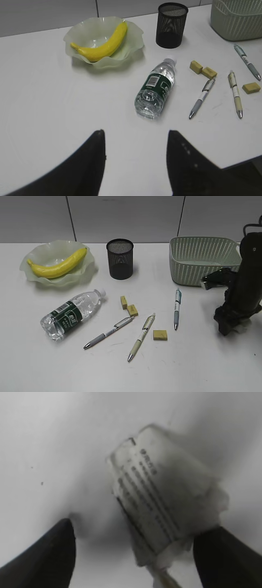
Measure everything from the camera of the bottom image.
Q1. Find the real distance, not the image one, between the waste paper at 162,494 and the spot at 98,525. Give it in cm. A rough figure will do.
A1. 4 centimetres

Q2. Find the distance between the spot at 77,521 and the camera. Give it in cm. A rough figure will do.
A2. 12 centimetres

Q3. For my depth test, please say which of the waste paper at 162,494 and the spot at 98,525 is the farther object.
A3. The spot at 98,525

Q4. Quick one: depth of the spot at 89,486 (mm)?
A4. 115 millimetres

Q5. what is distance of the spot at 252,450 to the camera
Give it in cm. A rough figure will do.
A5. 11 centimetres

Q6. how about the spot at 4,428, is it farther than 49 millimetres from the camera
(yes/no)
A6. Yes

